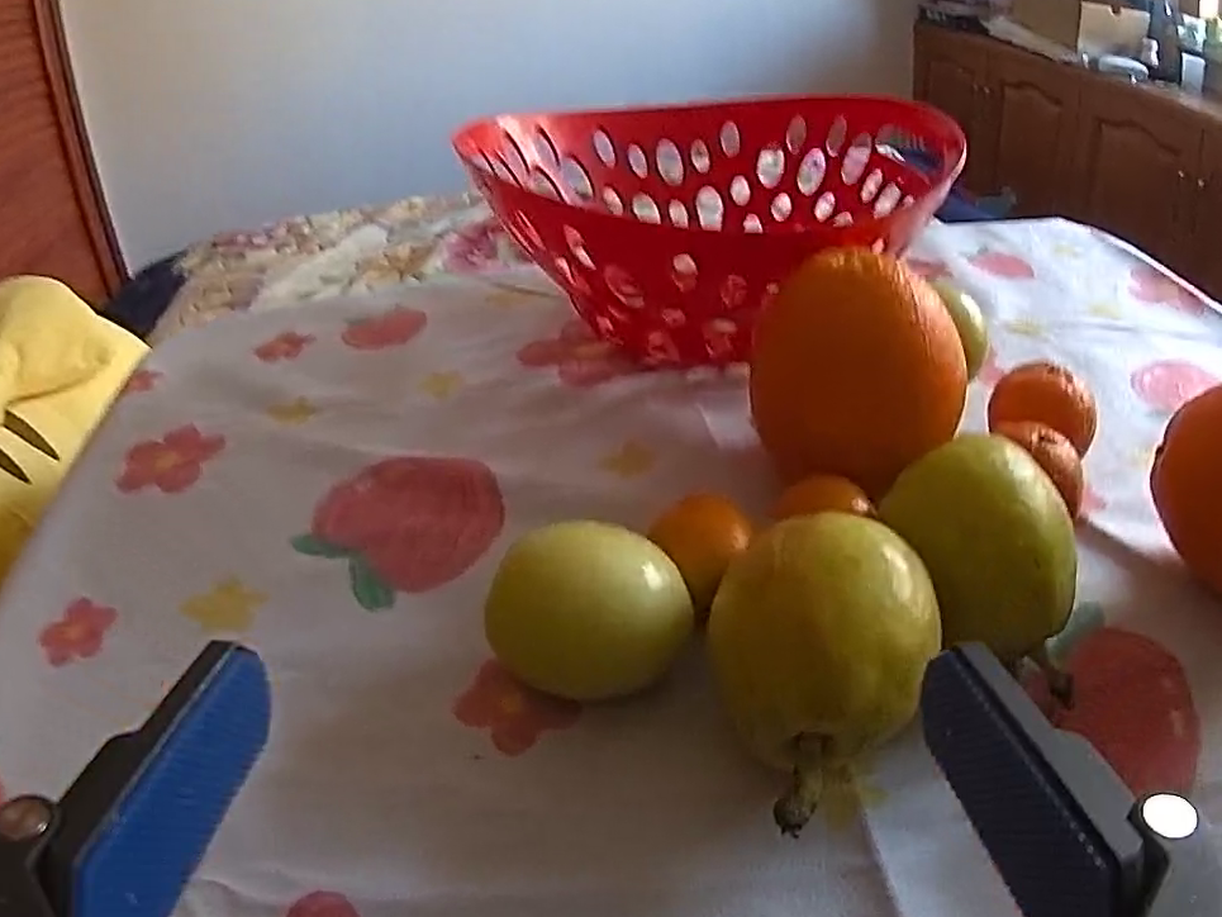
Which vertical direction in the frame gets the green apple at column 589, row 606 over to the red basket at column 680, row 246?
Answer:
up
is a 0.03 m opening between the fingers too small for the green apple? Reply YES or NO.
Answer:
YES
